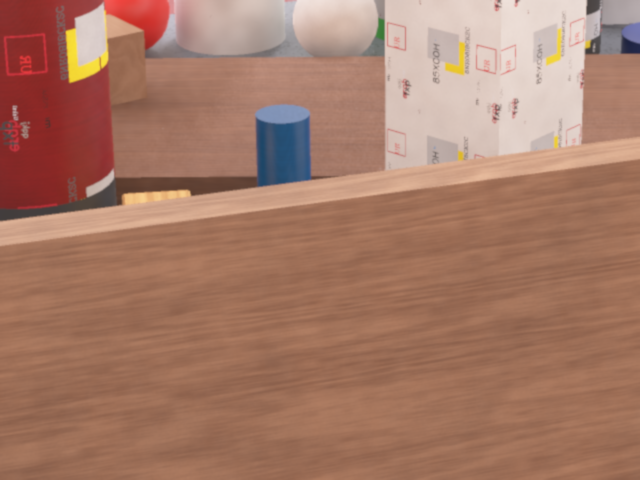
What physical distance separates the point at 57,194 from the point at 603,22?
0.522 metres

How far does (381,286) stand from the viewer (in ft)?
2.310

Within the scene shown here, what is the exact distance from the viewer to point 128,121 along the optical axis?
1.220m

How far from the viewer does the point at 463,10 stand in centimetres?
98.8

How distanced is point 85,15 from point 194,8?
367mm

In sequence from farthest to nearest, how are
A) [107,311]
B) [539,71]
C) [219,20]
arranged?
1. [219,20]
2. [539,71]
3. [107,311]

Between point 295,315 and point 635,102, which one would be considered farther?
point 635,102

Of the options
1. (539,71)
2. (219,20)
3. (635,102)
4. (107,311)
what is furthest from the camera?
(219,20)

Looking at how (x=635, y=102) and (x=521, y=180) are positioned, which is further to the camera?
(x=635, y=102)

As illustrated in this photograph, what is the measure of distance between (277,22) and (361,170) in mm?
284

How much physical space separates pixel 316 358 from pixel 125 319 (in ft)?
0.232

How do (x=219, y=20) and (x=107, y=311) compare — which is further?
(x=219, y=20)

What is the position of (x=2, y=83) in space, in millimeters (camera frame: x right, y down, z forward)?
(-157, -77, 1011)

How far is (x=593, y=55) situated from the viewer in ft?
4.328

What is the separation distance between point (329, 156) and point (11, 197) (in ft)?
0.677

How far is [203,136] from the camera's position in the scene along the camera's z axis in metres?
1.194

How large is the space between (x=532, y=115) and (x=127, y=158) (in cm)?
26.2

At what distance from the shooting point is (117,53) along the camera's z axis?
1236 mm

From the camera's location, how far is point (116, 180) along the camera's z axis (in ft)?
3.733

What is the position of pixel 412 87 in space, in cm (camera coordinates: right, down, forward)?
(4.6, -7.6, 102.7)

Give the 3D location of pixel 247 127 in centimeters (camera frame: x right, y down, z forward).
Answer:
(-4.3, -6.6, 120.7)

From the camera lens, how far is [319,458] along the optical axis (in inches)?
28.47

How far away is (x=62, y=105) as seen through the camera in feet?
3.357
